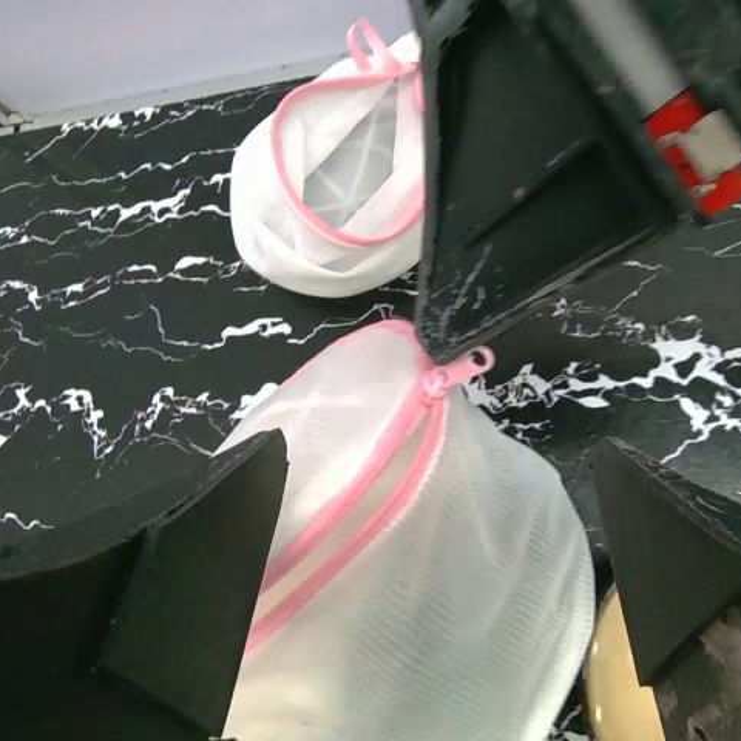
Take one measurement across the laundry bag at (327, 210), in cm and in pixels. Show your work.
Real size ≈ 13.5 cm
Endpoints: (327, 71), (327, 297)
Size in pixels = 297 - 71 = 226 px
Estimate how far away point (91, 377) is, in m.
0.429
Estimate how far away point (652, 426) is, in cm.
32.7
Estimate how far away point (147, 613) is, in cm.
8.5
